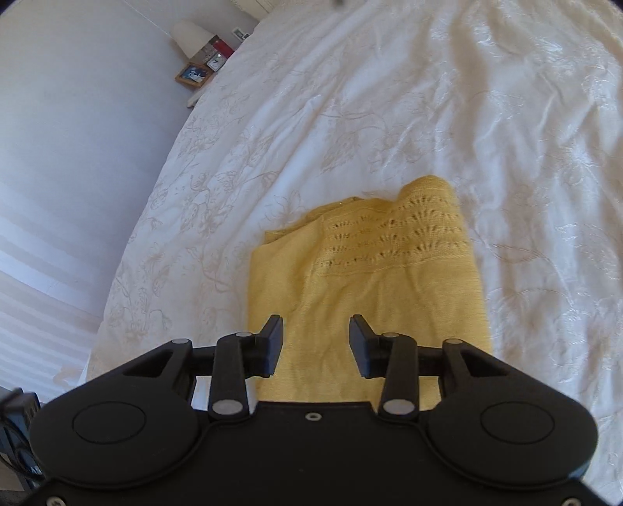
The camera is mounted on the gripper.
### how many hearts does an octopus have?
three

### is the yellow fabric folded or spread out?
folded up

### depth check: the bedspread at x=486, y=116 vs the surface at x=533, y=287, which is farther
bedspread at x=486, y=116

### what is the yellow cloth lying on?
it's lying on a bed with a pale, patterned cover.

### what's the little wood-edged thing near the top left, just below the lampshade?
it looks like a small picture frame.

